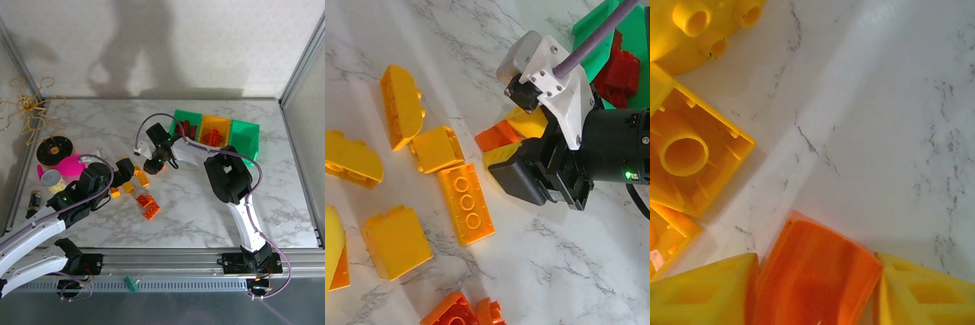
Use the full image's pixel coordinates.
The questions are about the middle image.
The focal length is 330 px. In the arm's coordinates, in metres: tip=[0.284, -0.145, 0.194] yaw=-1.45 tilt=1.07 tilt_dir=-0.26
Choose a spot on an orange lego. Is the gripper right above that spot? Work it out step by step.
Orange lego: at (503, 134)
Going straight down, the gripper lands at: (375, 250)
Error right in the image ≈ 0.103 m
Error up in the image ≈ 0.110 m
Image right, in the arm's axes = (cos(yaw), sin(yaw)) = (cos(-1.45), sin(-1.45)) = (0.121, -0.993)
Image up, in the arm's axes = (-sin(yaw), cos(yaw)) = (0.993, 0.121)
Move = error right × image right + error up × image up = 0.103 × (0.121, -0.993) + 0.110 × (0.993, 0.121) = (0.122, -0.089) m
Target = tip + move = (0.284, -0.145) + (0.122, -0.089) = (0.406, -0.234) m
Length of the move = √(0.122² + (-0.089)²) = 0.151 m
Lined up (within 0.02 m)? 0.151 ≥ 0.02, so no
